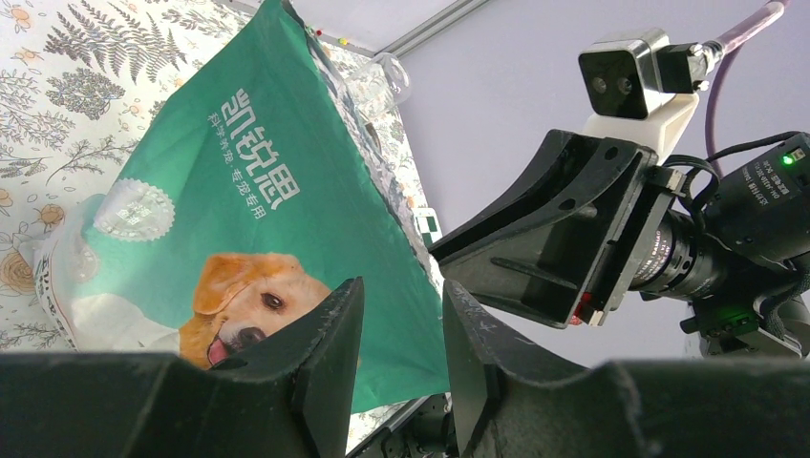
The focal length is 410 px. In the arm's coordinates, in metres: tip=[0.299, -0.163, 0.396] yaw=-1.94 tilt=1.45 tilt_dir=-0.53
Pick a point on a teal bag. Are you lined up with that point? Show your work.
Teal bag: at (243, 217)
Going straight down, the gripper lands at: (57, 381)
Error right in the image ≈ -0.009 m (measured parallel to the ground, though from here the point appears right of the landing spot)
Error up in the image ≈ 0.064 m
Image right, in the arm's axes = (cos(yaw), sin(yaw)) = (cos(-1.94), sin(-1.94)) = (-0.361, -0.933)
Image up, in the arm's axes = (-sin(yaw), cos(yaw)) = (0.933, -0.361)
Move = error right × image right + error up × image up = -0.009 × (-0.361, -0.933) + 0.064 × (0.933, -0.361) = (0.063, -0.015) m
Goal = tip + move = (0.299, -0.163) + (0.063, -0.015) = (0.362, -0.178) m
Length of the move = √(0.063² + (-0.015)²) = 0.065 m
Lined up (within 0.02 m)? 0.065 ≥ 0.02, so no
